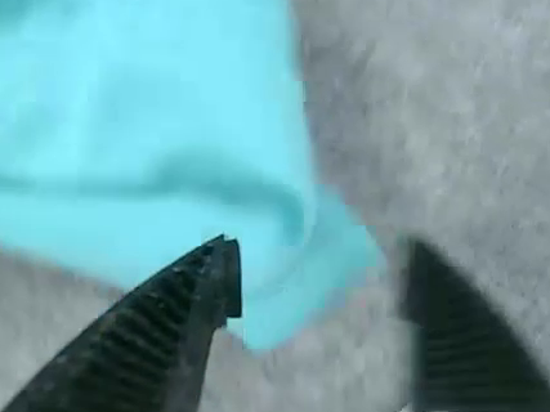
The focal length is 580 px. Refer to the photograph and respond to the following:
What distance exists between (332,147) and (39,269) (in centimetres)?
12.5

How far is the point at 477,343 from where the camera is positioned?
0.327 feet

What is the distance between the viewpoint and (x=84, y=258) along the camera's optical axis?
0.214 meters

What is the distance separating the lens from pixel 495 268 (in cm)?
26.4

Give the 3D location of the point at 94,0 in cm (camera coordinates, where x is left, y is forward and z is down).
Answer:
(6.3, 20.2, -7.2)

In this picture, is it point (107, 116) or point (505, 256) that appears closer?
point (107, 116)

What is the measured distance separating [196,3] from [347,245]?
0.113 meters

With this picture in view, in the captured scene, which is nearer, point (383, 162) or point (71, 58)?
point (71, 58)

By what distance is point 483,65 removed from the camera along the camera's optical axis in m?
0.244

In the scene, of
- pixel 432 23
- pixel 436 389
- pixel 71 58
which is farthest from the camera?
pixel 432 23

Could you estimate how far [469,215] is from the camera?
256 millimetres

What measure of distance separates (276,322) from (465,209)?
0.314 feet

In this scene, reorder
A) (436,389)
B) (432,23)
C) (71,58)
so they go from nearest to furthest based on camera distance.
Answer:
(436,389), (71,58), (432,23)

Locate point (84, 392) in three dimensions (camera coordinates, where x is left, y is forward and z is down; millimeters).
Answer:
(28, 89, 28)

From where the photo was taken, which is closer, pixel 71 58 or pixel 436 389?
pixel 436 389

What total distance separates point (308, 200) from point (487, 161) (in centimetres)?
9.3

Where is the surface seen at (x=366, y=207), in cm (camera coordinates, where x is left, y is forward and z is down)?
(-3.9, 24.7, 0.1)

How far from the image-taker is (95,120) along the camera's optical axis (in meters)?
0.205

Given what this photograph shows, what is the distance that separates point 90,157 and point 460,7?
6.22 inches

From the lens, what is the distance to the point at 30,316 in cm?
23.1

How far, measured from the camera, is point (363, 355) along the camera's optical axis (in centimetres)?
26.0

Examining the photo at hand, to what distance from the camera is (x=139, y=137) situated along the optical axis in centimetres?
20.7

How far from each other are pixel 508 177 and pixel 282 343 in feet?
0.399
